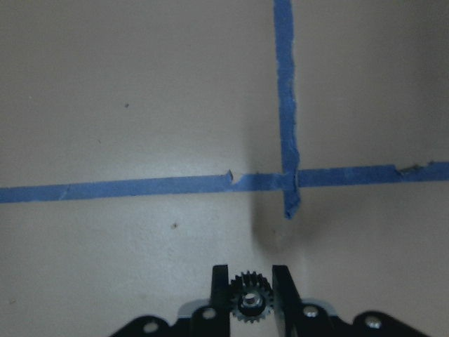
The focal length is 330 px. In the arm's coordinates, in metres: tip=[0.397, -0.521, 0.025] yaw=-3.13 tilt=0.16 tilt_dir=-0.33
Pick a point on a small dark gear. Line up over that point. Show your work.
Small dark gear: pixel (251, 298)
Going straight down, the gripper lands at: (249, 286)
Offset right in the picture ~ 0.002 m
Offset up in the picture ~ -0.002 m
Picture right, in the arm's axes = (cos(yaw), sin(yaw)) = (cos(-3.13), sin(-3.13)) = (-1.000, -0.012)
Picture up, in the arm's axes = (-sin(yaw), cos(yaw)) = (0.012, -1.000)
Move = offset right * picture right + offset up * picture up = 0.002 * (-1.000, -0.012) + (-0.002) * (0.012, -1.000) = (-0.002, 0.002) m
Goal = tip + move = (0.397, -0.521) + (-0.002, 0.002) = (0.395, -0.519) m
Length of the move = sqrt((-0.002)**2 + 0.002**2) = 0.003 m
Already lined up (within 0.02 m)? 0.003 < 0.02, so yes
